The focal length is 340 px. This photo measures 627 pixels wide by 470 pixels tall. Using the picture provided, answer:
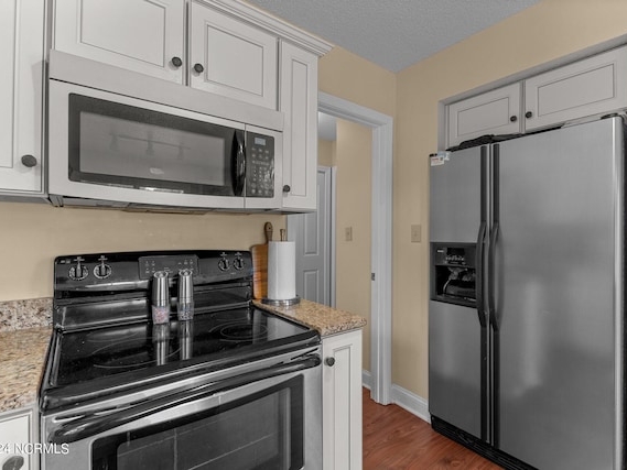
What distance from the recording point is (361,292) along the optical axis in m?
2.96

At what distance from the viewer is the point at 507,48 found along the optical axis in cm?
195

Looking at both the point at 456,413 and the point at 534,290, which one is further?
the point at 456,413

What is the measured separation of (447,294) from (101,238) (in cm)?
191

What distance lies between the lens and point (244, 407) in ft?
3.61

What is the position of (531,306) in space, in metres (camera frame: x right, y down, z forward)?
(1.10, 0.36, 1.70)

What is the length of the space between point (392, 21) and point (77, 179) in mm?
1834

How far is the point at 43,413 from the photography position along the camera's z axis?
816 millimetres

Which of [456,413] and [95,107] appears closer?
[95,107]

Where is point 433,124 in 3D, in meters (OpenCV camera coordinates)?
(0.83, -0.76, 2.35)

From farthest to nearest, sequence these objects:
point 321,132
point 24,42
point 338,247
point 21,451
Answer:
point 321,132, point 338,247, point 24,42, point 21,451

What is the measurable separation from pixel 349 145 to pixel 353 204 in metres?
0.54

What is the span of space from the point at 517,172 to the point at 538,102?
17.8 inches

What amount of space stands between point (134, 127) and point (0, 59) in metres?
0.38

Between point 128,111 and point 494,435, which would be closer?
point 128,111

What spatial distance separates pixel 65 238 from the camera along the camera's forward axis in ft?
4.64

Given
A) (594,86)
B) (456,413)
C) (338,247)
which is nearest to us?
(594,86)

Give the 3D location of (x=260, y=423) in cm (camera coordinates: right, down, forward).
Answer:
(-17, 62, 114)

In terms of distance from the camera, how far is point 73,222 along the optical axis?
143 centimetres

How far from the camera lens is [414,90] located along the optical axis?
250 centimetres

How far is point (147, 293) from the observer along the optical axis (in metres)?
1.49

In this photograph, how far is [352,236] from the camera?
123 inches

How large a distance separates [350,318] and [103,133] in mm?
1148
